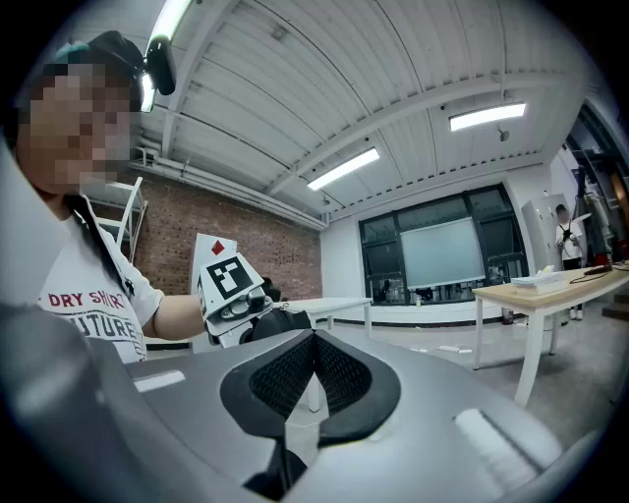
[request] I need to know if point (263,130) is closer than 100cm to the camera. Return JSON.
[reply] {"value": false}
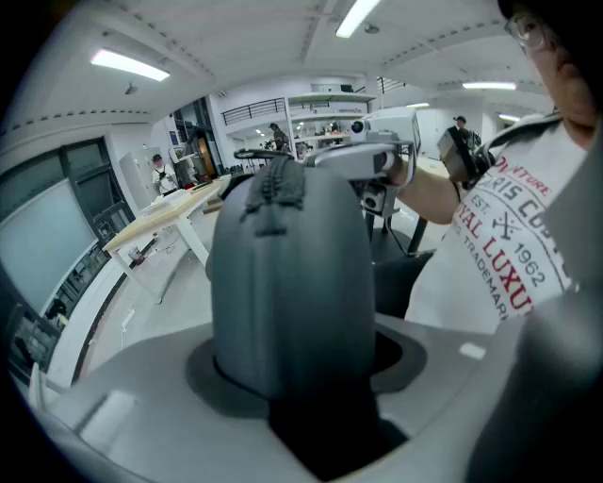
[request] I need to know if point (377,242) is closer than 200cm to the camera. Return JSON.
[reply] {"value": true}
